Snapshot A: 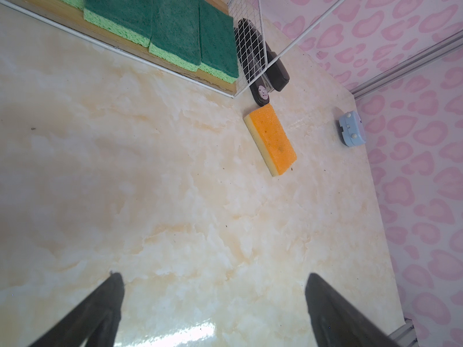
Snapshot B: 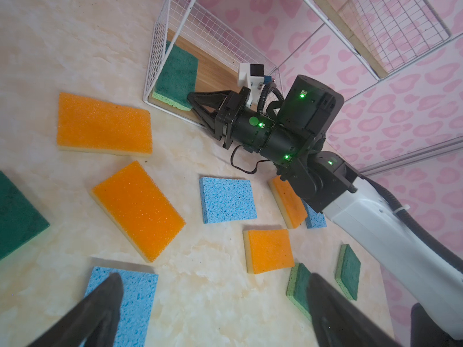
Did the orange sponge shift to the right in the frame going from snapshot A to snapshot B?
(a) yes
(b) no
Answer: b
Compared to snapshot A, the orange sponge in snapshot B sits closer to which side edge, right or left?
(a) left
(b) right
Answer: a
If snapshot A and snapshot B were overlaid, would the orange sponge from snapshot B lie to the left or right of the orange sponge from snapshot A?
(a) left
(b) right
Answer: a
